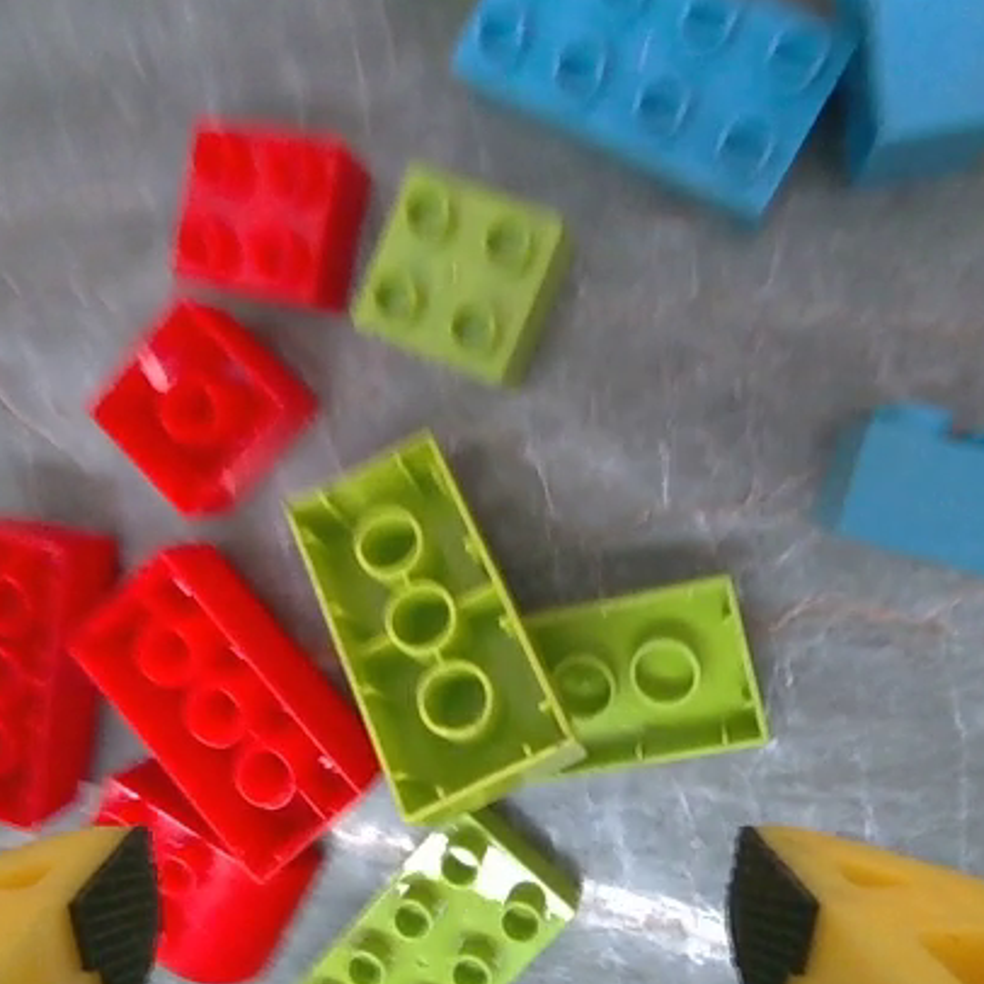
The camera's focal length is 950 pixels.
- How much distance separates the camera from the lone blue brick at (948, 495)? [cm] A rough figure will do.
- 15 cm
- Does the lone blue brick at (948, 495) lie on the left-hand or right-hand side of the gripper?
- right
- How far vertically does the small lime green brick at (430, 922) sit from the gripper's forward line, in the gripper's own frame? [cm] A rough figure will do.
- 9 cm down
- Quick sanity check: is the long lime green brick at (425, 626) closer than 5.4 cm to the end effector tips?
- no
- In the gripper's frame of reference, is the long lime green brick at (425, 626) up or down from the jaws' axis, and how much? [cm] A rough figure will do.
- 2 cm down
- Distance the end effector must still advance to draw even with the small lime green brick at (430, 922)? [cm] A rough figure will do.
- 7 cm
